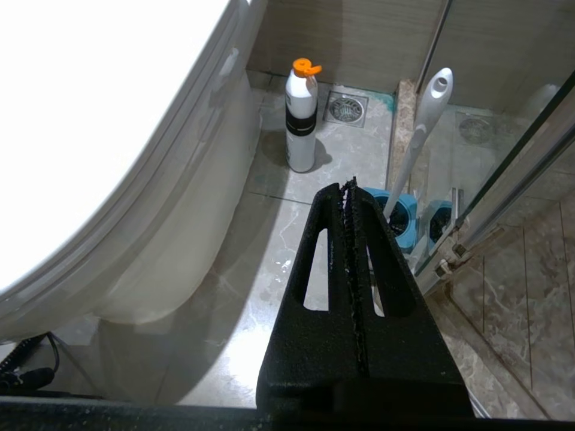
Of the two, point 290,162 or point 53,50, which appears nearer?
point 53,50

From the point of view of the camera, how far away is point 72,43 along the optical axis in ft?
1.299

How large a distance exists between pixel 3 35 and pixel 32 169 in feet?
0.574

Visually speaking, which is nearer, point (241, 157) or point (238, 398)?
point (238, 398)

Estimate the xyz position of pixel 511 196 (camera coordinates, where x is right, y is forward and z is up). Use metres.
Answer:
(0.186, 0.315, 0.016)

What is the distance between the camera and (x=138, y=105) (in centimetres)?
36.0

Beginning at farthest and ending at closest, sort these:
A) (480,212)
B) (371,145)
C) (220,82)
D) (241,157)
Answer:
(371,145) > (241,157) > (220,82) > (480,212)

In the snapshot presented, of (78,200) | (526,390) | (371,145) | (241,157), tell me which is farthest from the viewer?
(371,145)

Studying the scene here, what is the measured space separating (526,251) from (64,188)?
764 mm

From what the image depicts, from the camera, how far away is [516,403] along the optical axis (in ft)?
1.912

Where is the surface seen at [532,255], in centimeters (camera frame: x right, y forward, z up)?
(47.2, 72.7, -7.8)

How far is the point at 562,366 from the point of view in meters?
0.619

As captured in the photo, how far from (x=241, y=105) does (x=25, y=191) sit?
0.454 m

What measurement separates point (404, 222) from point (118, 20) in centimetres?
45.6

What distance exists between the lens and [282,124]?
35.46 inches

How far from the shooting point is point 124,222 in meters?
0.356

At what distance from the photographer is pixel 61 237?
30.7cm

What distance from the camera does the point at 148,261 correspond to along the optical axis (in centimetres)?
56.2

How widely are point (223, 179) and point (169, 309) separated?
0.252m

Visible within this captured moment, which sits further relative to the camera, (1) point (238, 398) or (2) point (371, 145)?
(2) point (371, 145)

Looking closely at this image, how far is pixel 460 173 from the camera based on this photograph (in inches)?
17.11

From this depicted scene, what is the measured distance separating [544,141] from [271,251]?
1.782ft

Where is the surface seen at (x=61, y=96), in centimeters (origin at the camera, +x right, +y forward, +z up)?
(-20.9, 36.6, 11.1)
